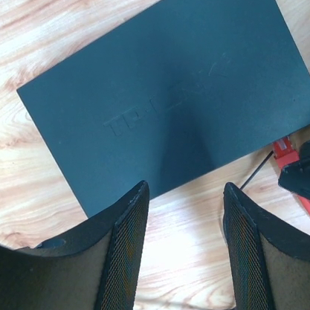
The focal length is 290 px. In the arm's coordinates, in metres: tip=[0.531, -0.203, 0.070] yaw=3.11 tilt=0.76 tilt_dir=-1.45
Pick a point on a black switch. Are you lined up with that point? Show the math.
Black switch: pixel (168, 97)
Where the gripper would land, going straight down: (191, 181)
Error right in the image ≈ -0.015 m
Error up in the image ≈ 0.049 m
Image right, in the arm's axes = (cos(yaw), sin(yaw)) = (cos(3.11), sin(3.11)) = (-1.000, 0.032)
Image up, in the arm's axes = (-sin(yaw), cos(yaw)) = (-0.032, -1.000)
Move = error right × image right + error up × image up = -0.015 × (-1.000, 0.032) + 0.049 × (-0.032, -1.000) = (0.013, -0.049) m
New position = tip + move = (0.531, -0.203) + (0.013, -0.049) = (0.544, -0.252) m
Length of the move = √(0.013² + (-0.049)²) = 0.051 m
Lined up (within 0.02 m)? 0.051 ≥ 0.02, so no
